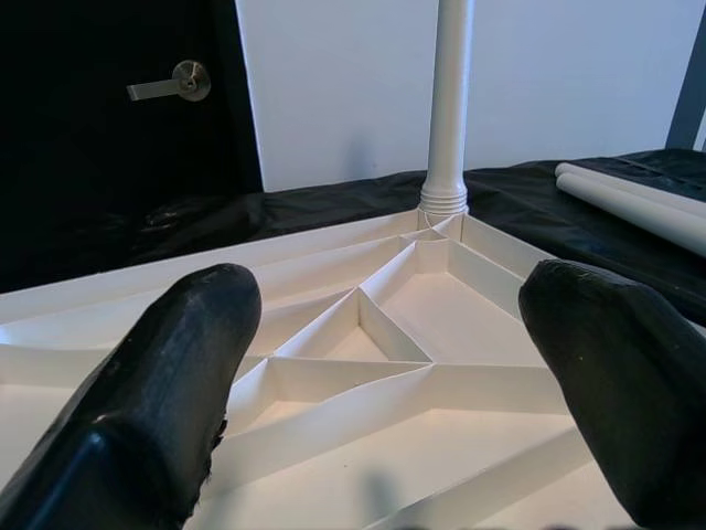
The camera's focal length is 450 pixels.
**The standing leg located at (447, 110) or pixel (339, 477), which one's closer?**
Pixel (339, 477) is closest.

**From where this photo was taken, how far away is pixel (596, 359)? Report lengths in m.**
Its depth is about 0.076 metres.

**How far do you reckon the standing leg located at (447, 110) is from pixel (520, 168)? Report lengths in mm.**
Approximately 379 millimetres.

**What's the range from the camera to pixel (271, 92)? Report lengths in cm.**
Estimated at 70.6 centimetres.

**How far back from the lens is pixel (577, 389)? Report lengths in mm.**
Close to 84 millimetres.

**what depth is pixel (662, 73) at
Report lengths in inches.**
That's 33.0 inches.

